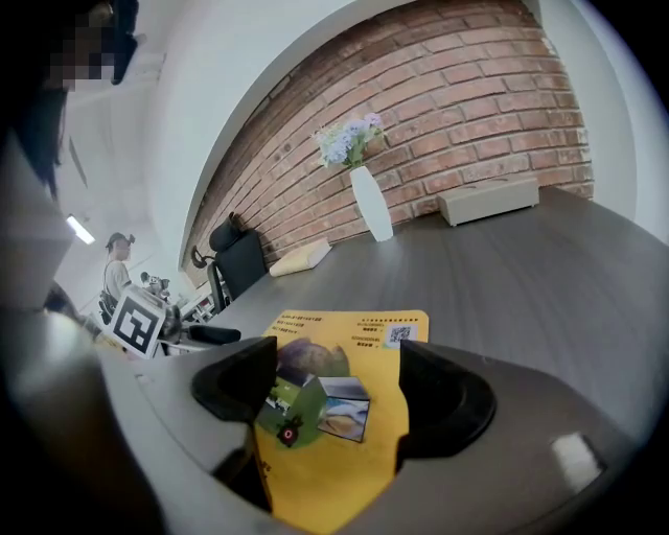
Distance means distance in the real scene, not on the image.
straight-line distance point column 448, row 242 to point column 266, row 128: 79.8 cm.
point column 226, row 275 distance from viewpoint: 102.5 cm.
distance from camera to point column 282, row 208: 71.3 cm.
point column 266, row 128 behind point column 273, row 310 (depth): 14.5 cm.
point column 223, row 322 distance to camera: 46.4 cm.
